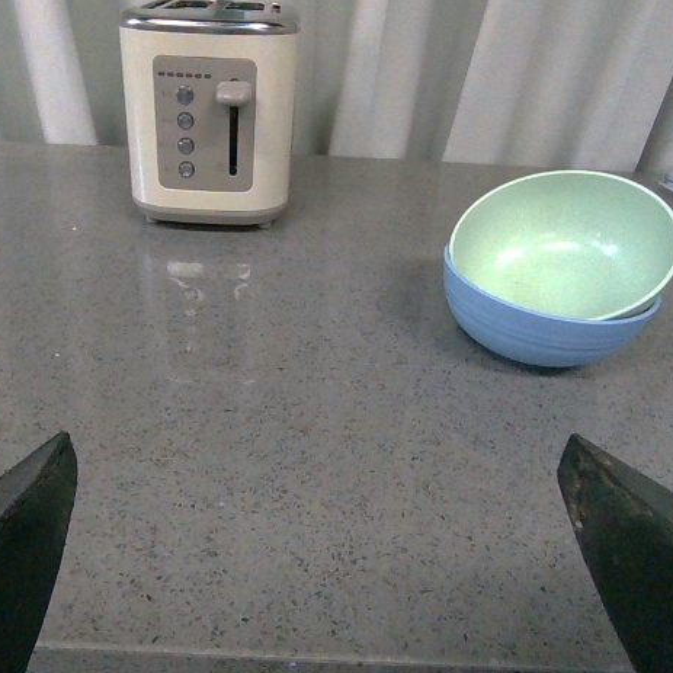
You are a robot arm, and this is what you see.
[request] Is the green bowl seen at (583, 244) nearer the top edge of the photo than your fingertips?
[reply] Yes.
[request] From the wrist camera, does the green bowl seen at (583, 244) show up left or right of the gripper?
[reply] Right for the green bowl seen at (583, 244).
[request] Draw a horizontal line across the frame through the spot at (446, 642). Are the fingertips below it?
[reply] No.
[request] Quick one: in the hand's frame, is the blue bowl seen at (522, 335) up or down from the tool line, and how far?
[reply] The gripper's vertical error to the blue bowl seen at (522, 335), expressed in its own frame, is 10.7 cm down.
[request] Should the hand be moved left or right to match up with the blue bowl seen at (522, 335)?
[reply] Confirmed: right.
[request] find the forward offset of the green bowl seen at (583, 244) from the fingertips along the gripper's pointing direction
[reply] Still 31.0 cm.
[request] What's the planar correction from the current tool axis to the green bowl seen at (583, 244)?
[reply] Go 22.4 cm to the right and 8.2 cm down.
